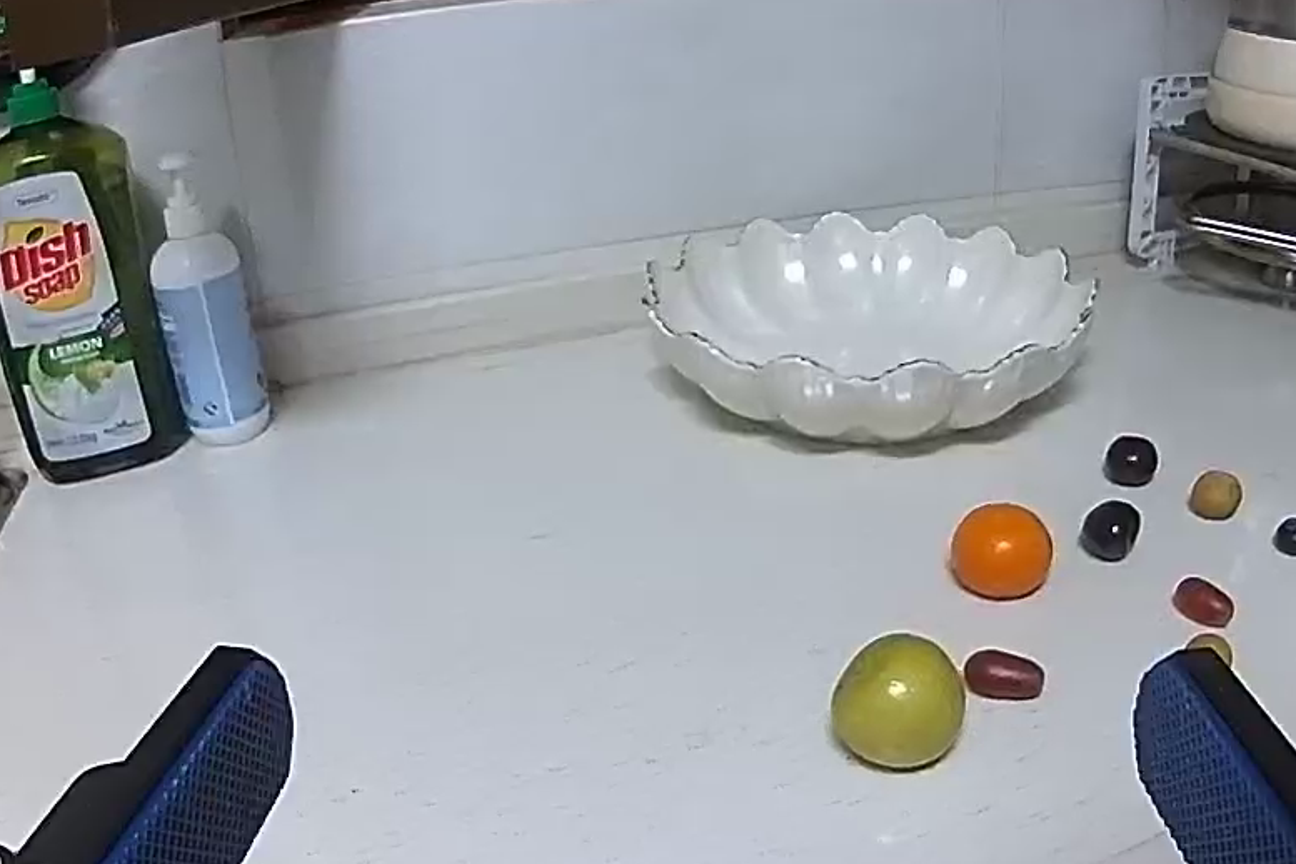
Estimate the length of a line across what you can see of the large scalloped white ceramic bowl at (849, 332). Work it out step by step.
True span ≈ 27.0 cm
Edges: (652, 324), (1085, 333)
Span in the image = sqrt((1085 - 652)^2 + (333 - 324)^2) = 433 px
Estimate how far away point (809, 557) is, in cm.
48.2
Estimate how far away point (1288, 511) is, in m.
0.481
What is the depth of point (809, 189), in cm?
78.9
